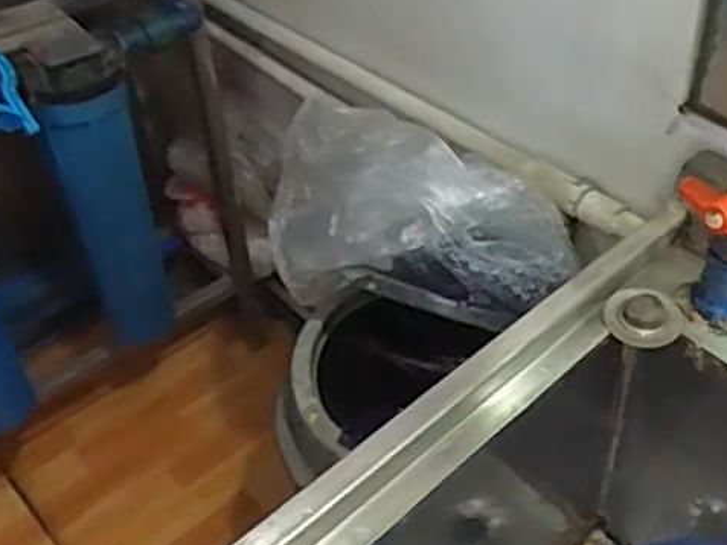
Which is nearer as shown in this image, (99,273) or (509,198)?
(509,198)

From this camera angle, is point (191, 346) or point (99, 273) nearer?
point (99, 273)

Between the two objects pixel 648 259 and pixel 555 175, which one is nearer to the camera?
pixel 648 259

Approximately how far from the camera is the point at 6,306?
1773mm

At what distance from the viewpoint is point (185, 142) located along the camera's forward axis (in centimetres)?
170.5

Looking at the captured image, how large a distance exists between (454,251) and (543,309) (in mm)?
197

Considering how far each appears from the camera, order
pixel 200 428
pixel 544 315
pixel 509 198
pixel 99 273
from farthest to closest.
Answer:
pixel 200 428
pixel 99 273
pixel 509 198
pixel 544 315

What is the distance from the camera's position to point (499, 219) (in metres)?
0.924

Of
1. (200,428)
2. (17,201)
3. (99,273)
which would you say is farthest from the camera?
(200,428)

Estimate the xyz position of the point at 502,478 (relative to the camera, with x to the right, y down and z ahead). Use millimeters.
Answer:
(179, 264, 1103)

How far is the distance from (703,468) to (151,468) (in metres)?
1.163

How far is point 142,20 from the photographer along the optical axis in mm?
1269

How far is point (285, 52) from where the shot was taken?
1455 millimetres

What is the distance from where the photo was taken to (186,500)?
70.26 inches

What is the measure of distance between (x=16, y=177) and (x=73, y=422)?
0.710 m

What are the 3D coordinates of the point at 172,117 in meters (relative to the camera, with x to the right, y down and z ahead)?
(-0.346, -0.291, 1.670)

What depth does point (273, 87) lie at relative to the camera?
1545 mm

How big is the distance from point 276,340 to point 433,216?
1.102 meters

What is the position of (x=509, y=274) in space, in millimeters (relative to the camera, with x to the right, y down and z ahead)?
(160, 3, 929)

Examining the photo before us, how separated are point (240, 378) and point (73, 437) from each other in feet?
1.071

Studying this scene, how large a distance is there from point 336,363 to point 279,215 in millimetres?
238

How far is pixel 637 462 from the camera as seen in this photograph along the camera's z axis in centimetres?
101.3

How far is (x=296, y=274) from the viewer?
3.481 ft
